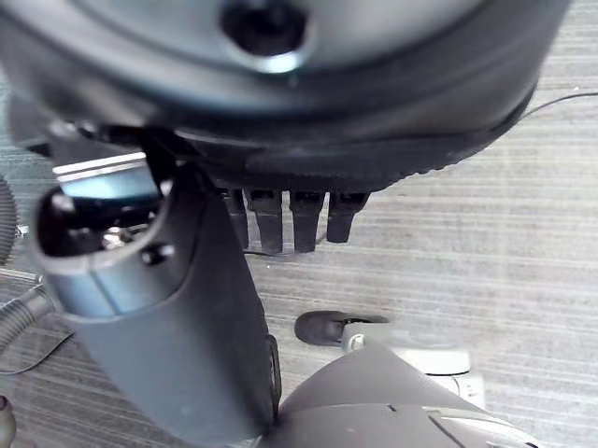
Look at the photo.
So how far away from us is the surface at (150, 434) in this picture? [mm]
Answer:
Depth: 682 millimetres.
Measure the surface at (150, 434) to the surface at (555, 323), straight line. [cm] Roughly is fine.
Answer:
90 centimetres or so.
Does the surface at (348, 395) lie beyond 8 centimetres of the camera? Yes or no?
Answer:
Yes
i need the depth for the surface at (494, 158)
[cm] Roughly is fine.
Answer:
Maybe 56 centimetres.
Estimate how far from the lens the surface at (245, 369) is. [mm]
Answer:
78 millimetres from the camera.
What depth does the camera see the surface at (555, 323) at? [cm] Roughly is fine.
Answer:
Approximately 51 centimetres.
